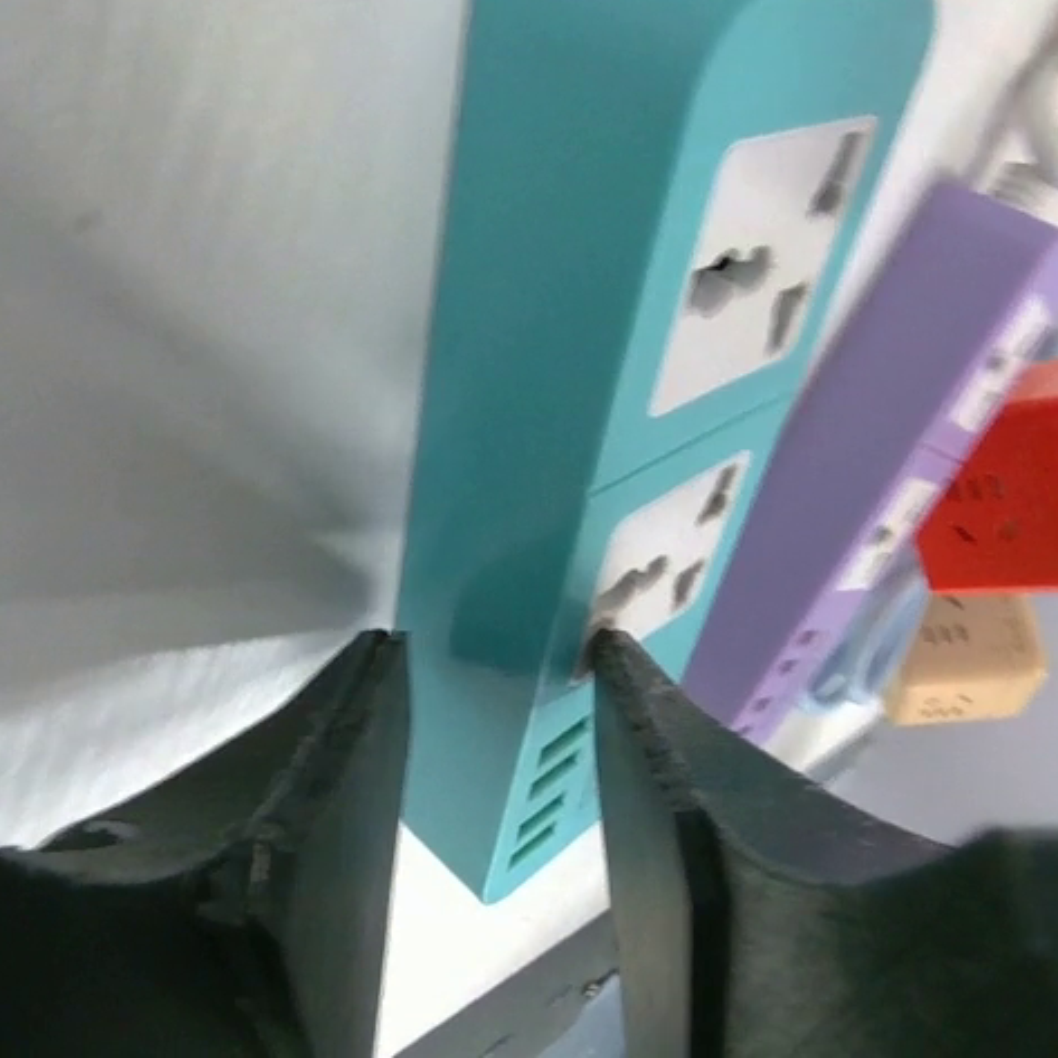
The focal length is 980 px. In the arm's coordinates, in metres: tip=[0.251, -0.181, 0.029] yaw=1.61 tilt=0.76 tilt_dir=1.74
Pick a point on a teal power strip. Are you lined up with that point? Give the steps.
Teal power strip: at (681, 108)
Going straight down, the gripper lands at: (498, 651)
Gap right in the picture ≈ 0.013 m
Gap up in the picture ≈ 0.083 m
Picture right, in the arm's axes = (cos(yaw), sin(yaw)) = (cos(1.61), sin(1.61)) = (-0.039, 0.999)
Picture up, in the arm's axes = (-sin(yaw), cos(yaw)) = (-0.999, -0.039)
Move = gap right × picture right + gap up × picture up = 0.013 × (-0.039, 0.999) + 0.083 × (-0.999, -0.039) = (-0.083, 0.010) m
Goal = tip + move = (0.251, -0.181) + (-0.083, 0.010) = (0.168, -0.171) m
Distance to move = √((-0.083)² + 0.010²) = 0.084 m
Lined up (within 0.02 m)? 0.084 ≥ 0.02, so no
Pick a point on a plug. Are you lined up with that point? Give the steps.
Plug: at (1050, 520)
Going straight down, the gripper lands at: (498, 651)
Gap right in the picture ≈ 0.197 m
Gap up in the picture ≈ -0.084 m (measured parallel to the ground, though from here the point appears above the landing spot)
Picture right, in the arm's axes = (cos(yaw), sin(yaw)) = (cos(1.61), sin(1.61)) = (-0.039, 0.999)
Picture up, in the arm's axes = (-sin(yaw), cos(yaw)) = (-0.999, -0.039)
Move = gap right × picture right + gap up × picture up = 0.197 × (-0.039, 0.999) + (-0.084) × (-0.999, -0.039) = (0.076, 0.200) m
Goal = tip + move = (0.251, -0.181) + (0.076, 0.200) = (0.327, 0.019) m
Distance to move = √(0.076² + 0.200²) = 0.214 m
Lined up (within 0.02 m)? 0.214 ≥ 0.02, so no
